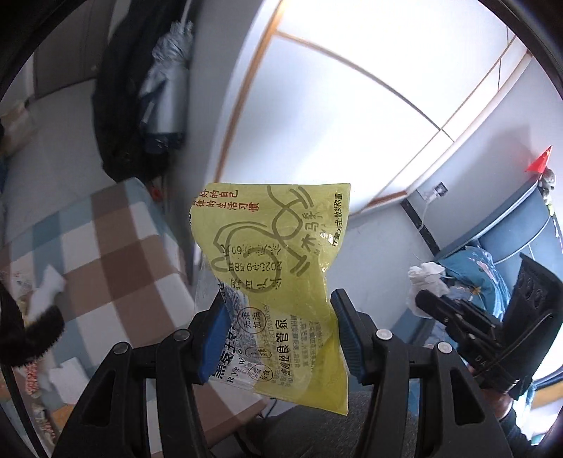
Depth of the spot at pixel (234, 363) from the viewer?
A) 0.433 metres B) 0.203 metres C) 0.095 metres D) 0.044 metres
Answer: C) 0.095 metres
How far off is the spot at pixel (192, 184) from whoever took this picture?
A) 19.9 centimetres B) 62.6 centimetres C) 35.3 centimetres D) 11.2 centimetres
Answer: C) 35.3 centimetres
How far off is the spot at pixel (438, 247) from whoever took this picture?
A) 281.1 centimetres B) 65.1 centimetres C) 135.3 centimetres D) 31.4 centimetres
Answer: C) 135.3 centimetres
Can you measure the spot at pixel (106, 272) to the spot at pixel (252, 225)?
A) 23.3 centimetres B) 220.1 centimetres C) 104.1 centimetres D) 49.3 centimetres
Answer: A) 23.3 centimetres
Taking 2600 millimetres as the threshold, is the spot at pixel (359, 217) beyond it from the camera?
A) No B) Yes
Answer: A) No
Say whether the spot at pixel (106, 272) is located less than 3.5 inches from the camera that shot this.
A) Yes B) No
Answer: B) No
